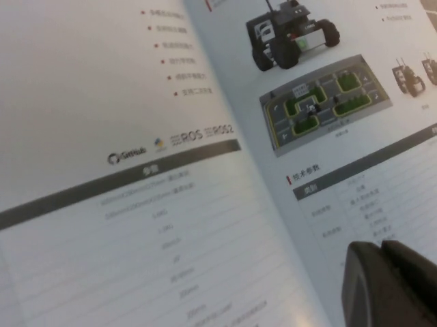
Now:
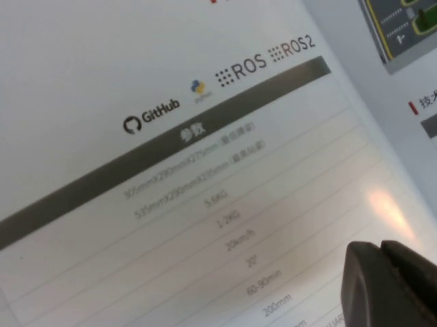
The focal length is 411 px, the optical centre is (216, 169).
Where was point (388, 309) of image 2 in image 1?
on the gripper
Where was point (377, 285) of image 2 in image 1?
on the gripper
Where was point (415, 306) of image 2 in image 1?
on the gripper
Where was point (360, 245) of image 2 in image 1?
on the gripper
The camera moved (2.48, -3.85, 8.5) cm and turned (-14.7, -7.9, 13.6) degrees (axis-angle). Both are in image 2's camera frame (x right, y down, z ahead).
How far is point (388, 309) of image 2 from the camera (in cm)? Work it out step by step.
In image 1: it moves with the camera, so can't triangulate
Estimated depth ≈ 7.7 cm
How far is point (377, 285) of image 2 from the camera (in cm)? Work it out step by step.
In image 1: it moves with the camera, so can't triangulate
Estimated depth ≈ 8.7 cm
